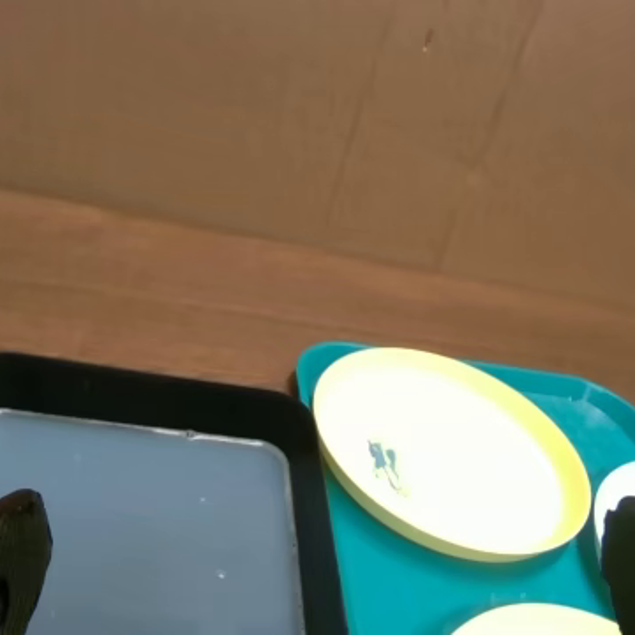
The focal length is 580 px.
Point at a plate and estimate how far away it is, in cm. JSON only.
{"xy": [454, 459], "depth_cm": 38.1}
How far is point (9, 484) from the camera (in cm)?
26.7
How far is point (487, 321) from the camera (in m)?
0.594
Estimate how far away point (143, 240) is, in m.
0.536
